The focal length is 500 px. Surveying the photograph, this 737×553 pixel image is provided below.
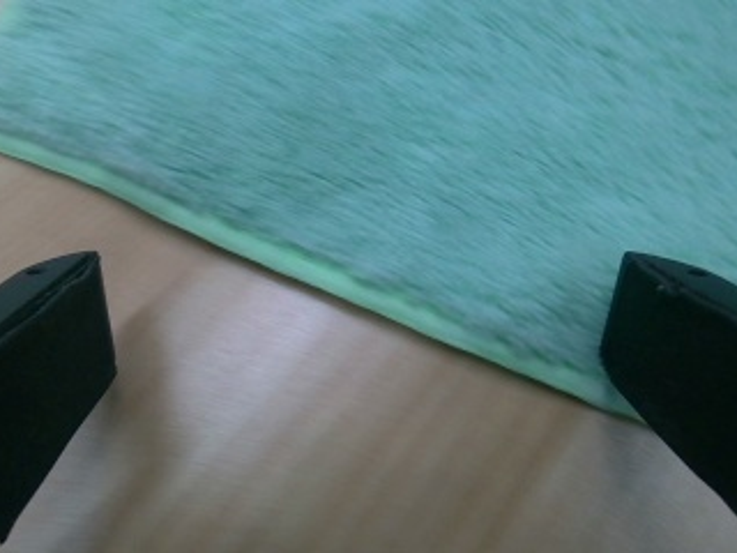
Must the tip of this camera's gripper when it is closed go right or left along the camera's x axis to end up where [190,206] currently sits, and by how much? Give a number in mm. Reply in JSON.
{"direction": "left", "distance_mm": 40}

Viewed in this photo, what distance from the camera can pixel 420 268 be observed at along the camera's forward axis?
109 mm

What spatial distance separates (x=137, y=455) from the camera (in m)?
0.09

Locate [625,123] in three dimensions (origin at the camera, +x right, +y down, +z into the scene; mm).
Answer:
(63, -38, 128)

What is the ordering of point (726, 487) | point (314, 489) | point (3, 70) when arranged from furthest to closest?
point (3, 70)
point (314, 489)
point (726, 487)

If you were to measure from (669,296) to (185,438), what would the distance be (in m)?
0.09

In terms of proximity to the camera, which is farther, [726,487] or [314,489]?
[314,489]

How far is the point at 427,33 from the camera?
0.440ft

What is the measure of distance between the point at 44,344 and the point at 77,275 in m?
0.01

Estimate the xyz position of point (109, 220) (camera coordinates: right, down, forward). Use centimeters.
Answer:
(-5.8, -1.3, 10.7)

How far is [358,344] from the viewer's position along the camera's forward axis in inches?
4.01

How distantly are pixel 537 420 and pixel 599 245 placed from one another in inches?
1.66

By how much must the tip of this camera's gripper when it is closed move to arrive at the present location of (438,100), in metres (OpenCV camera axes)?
(0.017, -0.046, 0.014)

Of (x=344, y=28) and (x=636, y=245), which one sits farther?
(x=344, y=28)

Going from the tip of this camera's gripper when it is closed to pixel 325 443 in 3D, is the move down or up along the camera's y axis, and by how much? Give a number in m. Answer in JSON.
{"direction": "down", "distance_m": 0.030}

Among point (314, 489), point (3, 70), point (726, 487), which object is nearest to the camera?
point (726, 487)

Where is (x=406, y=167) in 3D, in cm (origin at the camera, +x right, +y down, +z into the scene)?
(0.9, -2.6, 11.8)

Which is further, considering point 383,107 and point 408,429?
point 383,107

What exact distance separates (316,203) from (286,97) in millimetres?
31

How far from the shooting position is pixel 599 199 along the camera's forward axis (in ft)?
0.39

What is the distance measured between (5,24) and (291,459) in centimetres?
13.5

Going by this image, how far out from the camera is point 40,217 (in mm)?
106

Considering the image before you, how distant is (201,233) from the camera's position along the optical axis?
0.11 meters

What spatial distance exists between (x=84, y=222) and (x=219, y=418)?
54 mm

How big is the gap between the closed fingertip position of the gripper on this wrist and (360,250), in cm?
0.8

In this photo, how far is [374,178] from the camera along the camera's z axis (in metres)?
0.12

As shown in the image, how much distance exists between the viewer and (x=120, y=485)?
0.09 m
